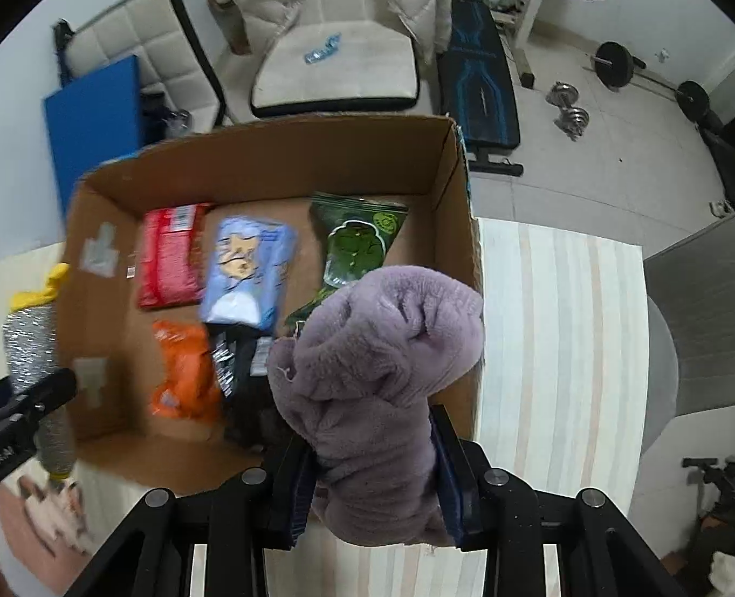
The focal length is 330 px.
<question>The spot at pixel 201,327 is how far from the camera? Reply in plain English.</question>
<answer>The camera is 258 millimetres from the spot at pixel 201,327.</answer>
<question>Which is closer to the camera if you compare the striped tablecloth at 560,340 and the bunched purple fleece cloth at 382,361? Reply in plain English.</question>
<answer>That's the bunched purple fleece cloth.</answer>
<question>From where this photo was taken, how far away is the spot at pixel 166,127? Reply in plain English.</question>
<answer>The spot at pixel 166,127 sits about 627 millimetres away.</answer>
